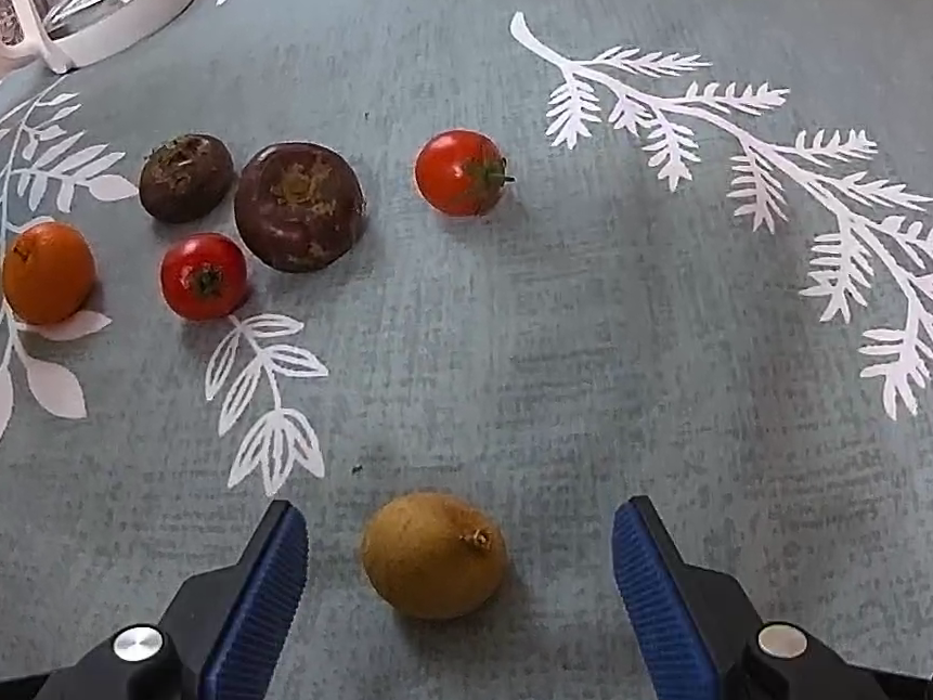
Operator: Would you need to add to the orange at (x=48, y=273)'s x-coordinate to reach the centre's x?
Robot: yes
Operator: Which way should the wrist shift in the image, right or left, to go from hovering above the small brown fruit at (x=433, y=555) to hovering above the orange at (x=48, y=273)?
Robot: left
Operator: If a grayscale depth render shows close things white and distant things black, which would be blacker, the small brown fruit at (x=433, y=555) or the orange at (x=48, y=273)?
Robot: the orange
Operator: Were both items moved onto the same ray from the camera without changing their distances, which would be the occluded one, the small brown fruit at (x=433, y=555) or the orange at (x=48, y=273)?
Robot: the orange
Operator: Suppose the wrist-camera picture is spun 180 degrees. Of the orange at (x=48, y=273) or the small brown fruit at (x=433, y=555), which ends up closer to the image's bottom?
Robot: the orange
